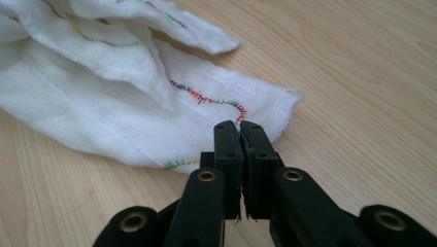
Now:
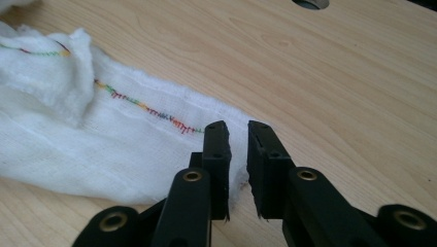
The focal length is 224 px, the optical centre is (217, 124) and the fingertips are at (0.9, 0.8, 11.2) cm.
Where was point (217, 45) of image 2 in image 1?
[406, 79]
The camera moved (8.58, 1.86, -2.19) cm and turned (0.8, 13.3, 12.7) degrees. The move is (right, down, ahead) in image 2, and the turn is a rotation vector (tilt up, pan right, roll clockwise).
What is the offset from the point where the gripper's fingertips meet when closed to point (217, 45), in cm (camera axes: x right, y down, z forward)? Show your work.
In image 1: (406, 79)
Lens distortion: small
Without the rotation = (406, 79) rotated by (-0.8, -13.3, -12.7) degrees = (319, 59)
Shift in x = 319 − 217 = 102 px
Pixels from centre = 319 − 217 = 102 px
Depth = (focal length × move right − pixels from centre × move ahead) / shift = (224 × 8.58 − 102 × (-2.19)) / 102 = (1921.92 − (-223.38)) / 102 = 2145.3 / 102 = 21.0 cm
Right of the camera = (x − centre x) × depth / focal length = (217 − 217) × 21.0 / 224 = 0.0 cm
Down from the camera = (y − centre y) × depth / focal length = (45 − 124) × 21.0 / 224 = -7.4 cm
Offset = (right, down, depth) − fingertips = (0.0, -7.4, 21.0) − (0.9, 0.8, 11.2) = (-0.9, -8.2, 9.8) cm
Between the fingers? no
